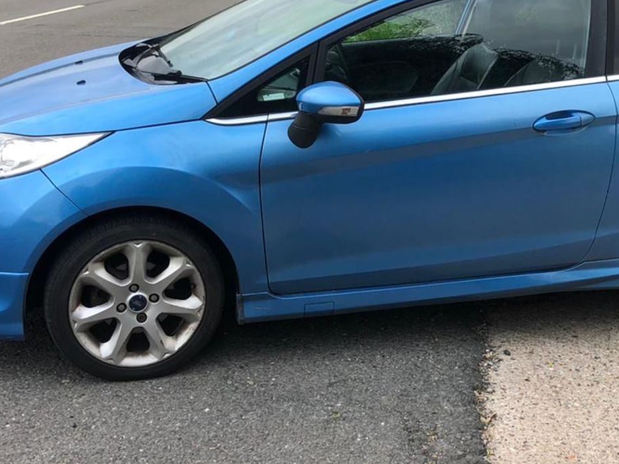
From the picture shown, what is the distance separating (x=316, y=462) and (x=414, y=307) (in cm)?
129

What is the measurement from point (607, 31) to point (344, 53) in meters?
1.09

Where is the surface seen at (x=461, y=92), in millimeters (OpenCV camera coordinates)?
(581, -534, 3647)

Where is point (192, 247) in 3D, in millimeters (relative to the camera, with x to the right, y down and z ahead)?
(-417, 49, 3580)

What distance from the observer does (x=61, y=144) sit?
3559 mm

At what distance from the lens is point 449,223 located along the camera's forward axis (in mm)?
3675

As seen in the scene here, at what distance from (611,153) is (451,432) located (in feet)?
4.15

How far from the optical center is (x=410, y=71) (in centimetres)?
368

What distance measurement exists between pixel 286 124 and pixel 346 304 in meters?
0.74

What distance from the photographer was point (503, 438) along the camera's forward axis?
3.21 m

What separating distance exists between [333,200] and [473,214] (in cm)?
55

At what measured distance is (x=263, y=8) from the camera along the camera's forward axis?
4.49 meters

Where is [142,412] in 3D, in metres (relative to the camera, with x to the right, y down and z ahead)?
(-0.56, 0.61, 3.49)

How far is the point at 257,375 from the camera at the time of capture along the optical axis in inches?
146

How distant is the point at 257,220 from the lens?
11.7 ft

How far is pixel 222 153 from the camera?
11.6ft

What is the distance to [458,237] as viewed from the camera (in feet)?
12.1

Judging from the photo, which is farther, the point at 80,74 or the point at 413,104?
the point at 80,74

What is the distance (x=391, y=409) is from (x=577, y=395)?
2.22 ft
